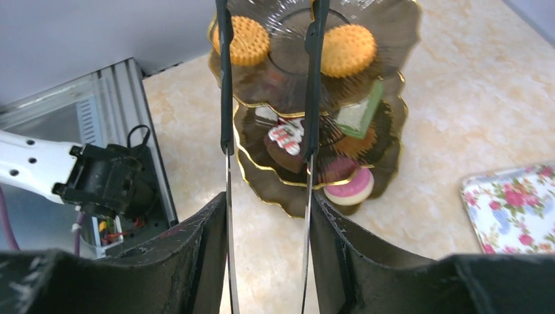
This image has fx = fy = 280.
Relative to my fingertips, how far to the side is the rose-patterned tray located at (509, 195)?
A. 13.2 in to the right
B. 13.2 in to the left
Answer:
A
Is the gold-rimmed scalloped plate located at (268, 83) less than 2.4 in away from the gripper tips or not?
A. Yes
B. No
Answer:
B
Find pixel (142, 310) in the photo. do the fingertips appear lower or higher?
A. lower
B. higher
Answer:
B
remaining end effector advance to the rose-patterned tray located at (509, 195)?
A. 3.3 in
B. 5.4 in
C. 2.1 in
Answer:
B
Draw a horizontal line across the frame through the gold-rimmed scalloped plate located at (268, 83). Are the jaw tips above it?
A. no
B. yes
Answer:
A
